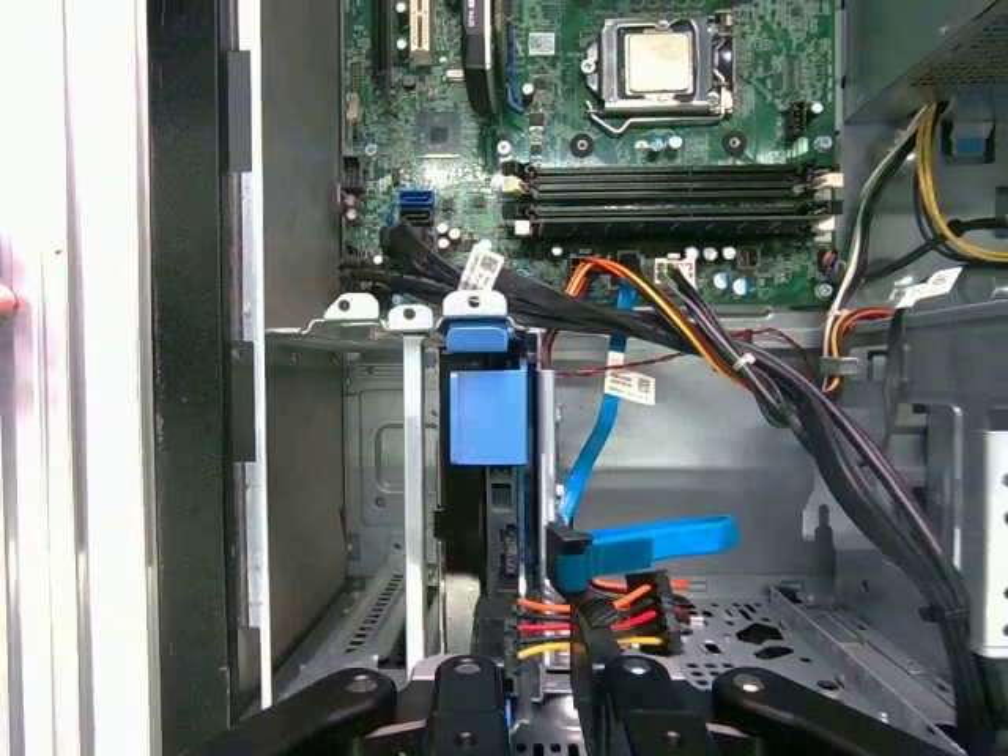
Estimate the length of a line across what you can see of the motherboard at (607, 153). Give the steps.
Actual span ≈ 24.5 cm
Edges: (344, 153), (835, 153)
Span in the image = 835 − 344 = 491 px
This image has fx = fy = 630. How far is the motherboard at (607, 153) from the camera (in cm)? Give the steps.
Depth = focal length × actual span ÷ span in the image = 630 × 24.5 ÷ 491 = 31.4 cm
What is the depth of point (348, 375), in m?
0.329
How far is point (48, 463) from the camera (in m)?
0.344
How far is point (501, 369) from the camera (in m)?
0.180
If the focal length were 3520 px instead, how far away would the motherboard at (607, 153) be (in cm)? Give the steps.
Depth = focal length × actual span ÷ span in the image = 3520 × 24.5 ÷ 491 = 175.6 cm
